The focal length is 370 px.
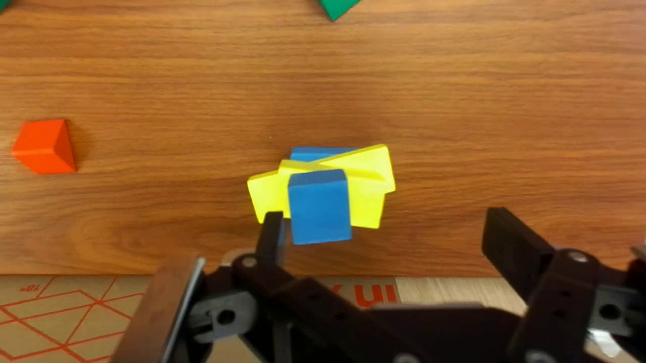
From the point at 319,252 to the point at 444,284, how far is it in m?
0.108

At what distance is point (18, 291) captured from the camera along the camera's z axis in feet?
0.996

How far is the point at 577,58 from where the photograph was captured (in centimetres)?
26.2

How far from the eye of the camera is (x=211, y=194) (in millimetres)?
290

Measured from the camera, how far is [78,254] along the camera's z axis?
0.999 ft

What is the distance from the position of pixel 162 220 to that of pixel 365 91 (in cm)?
18.8

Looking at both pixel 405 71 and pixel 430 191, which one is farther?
pixel 430 191

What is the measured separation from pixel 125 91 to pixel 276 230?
0.199 metres

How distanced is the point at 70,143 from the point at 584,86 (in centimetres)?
38.0

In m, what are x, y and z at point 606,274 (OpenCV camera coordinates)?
(0.089, 0.029, 0.116)

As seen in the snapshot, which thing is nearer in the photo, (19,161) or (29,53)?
(29,53)

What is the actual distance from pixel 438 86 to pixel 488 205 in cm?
10.3

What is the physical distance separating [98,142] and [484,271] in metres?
0.322

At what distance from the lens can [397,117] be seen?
0.896ft

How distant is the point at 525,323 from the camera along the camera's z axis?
8.1 centimetres

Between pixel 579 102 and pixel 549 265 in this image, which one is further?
pixel 579 102

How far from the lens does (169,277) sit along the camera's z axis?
0.107m

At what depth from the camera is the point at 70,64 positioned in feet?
0.862

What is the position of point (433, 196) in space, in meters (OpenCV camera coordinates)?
(0.086, 0.011, 0.290)

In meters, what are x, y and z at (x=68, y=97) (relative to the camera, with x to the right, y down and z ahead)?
(-0.186, -0.062, 0.269)

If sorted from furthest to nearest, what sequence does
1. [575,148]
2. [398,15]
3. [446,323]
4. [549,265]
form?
[575,148]
[398,15]
[549,265]
[446,323]

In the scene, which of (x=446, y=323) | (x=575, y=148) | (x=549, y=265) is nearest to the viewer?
(x=446, y=323)

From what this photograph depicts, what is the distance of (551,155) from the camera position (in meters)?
0.281
